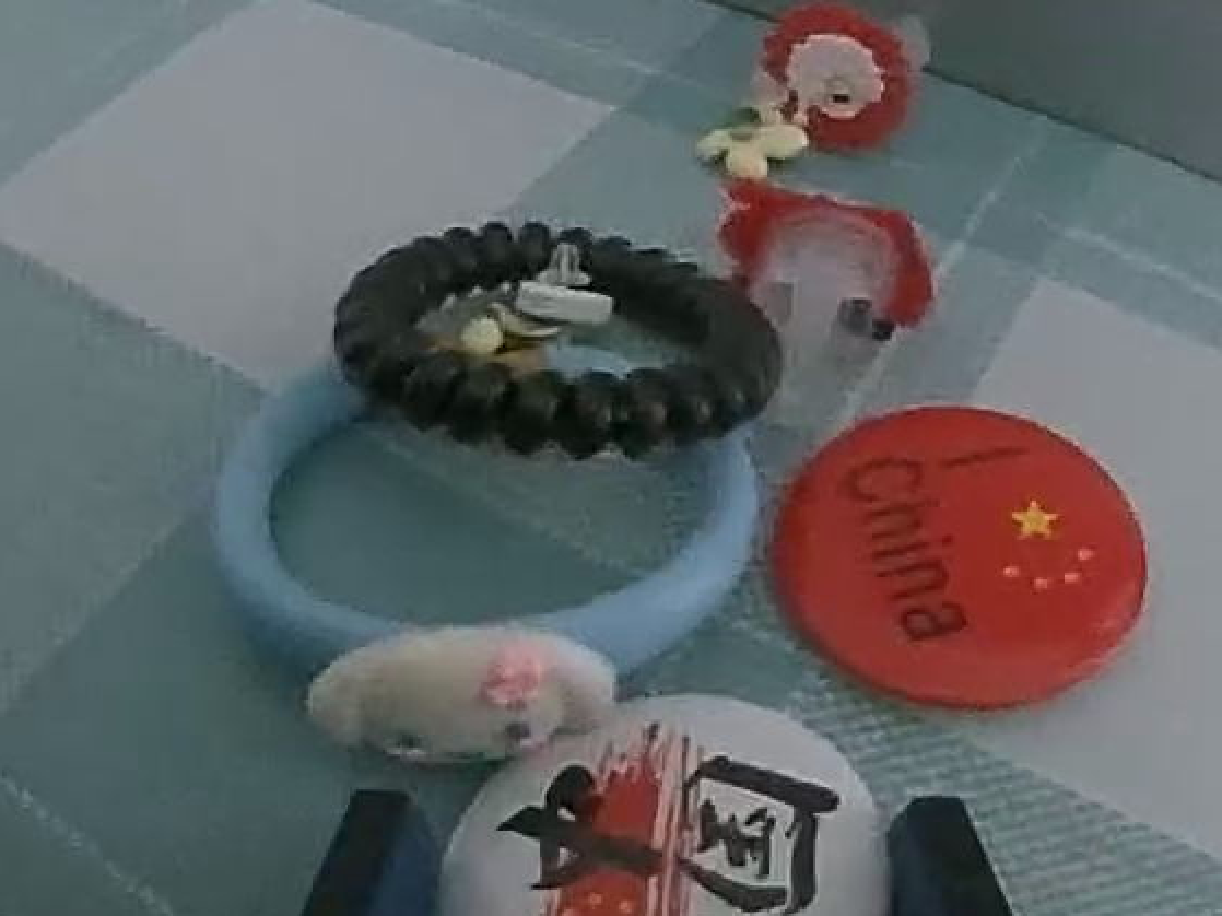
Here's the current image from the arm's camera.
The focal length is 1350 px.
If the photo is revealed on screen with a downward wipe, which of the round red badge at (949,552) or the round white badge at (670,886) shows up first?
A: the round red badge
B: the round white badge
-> A: the round red badge
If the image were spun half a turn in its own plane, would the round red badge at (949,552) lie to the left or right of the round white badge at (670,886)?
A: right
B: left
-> B: left
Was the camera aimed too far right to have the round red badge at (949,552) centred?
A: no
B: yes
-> A: no
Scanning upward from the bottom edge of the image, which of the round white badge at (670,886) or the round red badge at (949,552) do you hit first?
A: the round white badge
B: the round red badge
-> A: the round white badge
